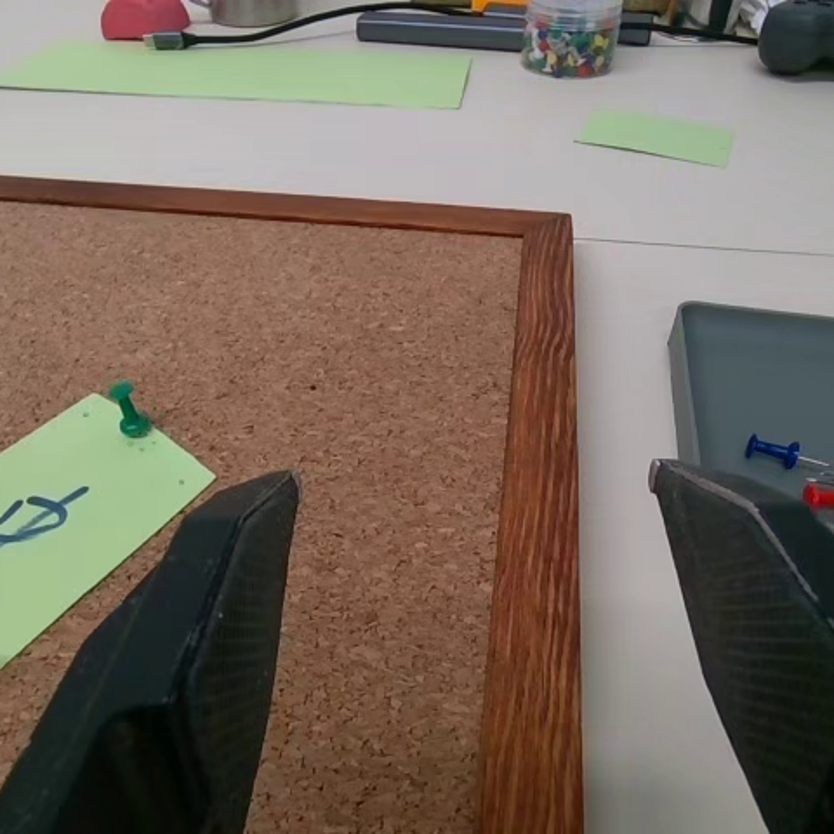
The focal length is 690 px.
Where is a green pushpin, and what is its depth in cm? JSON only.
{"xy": [125, 407], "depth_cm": 17.7}
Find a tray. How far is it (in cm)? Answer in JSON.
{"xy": [768, 376], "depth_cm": 21.2}
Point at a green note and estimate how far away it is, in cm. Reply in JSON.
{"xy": [13, 539], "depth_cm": 15.6}
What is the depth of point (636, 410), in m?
0.208
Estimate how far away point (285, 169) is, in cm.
32.7
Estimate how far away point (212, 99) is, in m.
0.398
